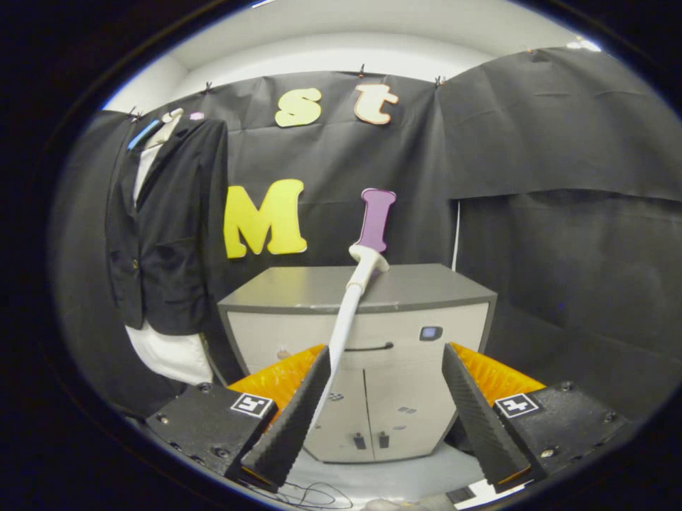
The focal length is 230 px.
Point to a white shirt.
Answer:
(171, 355)

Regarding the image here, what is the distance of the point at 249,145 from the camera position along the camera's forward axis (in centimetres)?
77.2

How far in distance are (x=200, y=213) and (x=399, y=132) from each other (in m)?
0.798

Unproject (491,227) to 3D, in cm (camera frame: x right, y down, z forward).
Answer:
(48.9, -11.1, 63.4)

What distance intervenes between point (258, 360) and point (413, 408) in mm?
364

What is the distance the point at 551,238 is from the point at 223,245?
0.810 m

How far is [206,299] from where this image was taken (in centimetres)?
45.1

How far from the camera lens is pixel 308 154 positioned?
2.633 ft

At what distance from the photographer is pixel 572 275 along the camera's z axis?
33.8cm

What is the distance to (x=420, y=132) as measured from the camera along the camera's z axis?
0.778 m

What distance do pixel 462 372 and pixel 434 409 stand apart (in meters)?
0.490

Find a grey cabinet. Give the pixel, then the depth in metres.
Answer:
(398, 369), 0.369 metres

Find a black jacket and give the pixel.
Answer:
[168, 227]

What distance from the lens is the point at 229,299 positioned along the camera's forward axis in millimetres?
394

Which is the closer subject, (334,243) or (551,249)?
(551,249)

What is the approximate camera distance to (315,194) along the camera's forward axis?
2.716ft

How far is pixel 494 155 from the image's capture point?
1.695 feet

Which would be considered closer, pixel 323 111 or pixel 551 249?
pixel 551 249

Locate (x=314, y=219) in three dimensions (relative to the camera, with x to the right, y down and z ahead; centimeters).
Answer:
(-10.3, -15.2, 84.4)

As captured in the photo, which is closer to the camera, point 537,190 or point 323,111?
point 537,190

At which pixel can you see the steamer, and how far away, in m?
(354, 304), 0.343 m
